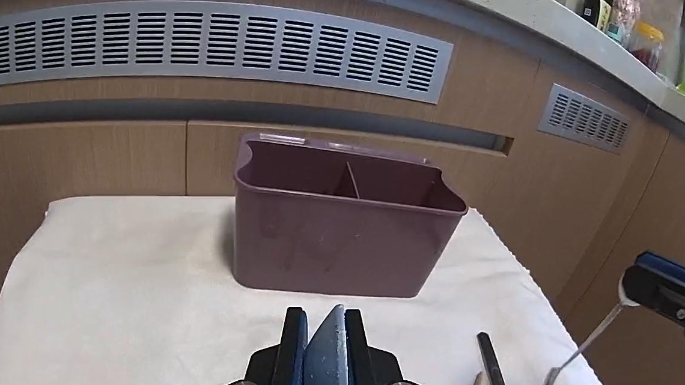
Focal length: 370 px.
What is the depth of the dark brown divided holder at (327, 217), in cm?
29.4
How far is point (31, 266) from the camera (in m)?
0.270
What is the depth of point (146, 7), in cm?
28.9
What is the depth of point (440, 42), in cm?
37.9
